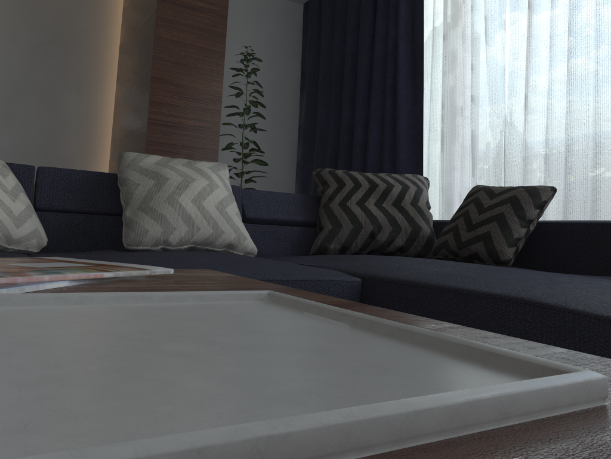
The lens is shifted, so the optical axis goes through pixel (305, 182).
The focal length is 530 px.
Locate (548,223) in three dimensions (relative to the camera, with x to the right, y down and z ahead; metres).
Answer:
(0.92, 0.15, 1.99)

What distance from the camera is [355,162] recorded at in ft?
13.0

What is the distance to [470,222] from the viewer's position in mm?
2103

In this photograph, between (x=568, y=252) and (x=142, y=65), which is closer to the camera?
(x=568, y=252)

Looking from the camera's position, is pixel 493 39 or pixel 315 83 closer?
pixel 493 39

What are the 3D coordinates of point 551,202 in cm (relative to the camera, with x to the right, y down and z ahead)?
(127, 10, 271)

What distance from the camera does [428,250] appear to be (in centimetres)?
235

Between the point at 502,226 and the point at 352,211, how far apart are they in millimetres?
664

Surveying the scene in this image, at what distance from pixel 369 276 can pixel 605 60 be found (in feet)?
5.98

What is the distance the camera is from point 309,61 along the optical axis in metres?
4.73

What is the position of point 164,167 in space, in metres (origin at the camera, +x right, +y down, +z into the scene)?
(-0.54, -0.06, 2.00)

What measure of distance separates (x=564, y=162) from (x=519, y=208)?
0.82 meters

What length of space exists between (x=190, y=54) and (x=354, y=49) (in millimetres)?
1482

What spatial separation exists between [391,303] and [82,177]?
1.26 meters

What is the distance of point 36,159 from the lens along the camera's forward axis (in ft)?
12.5

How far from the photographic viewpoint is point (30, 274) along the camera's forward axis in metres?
0.51

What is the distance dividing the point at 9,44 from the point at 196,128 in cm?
168

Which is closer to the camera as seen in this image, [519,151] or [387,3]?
[519,151]

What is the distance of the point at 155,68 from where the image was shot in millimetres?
3138

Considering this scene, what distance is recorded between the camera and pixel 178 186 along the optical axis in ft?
6.38

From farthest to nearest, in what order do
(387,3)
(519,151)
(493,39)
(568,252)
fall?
(387,3) > (493,39) > (519,151) > (568,252)

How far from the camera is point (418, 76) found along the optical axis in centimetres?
355

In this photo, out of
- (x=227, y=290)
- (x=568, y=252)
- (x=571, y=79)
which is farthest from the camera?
(x=571, y=79)
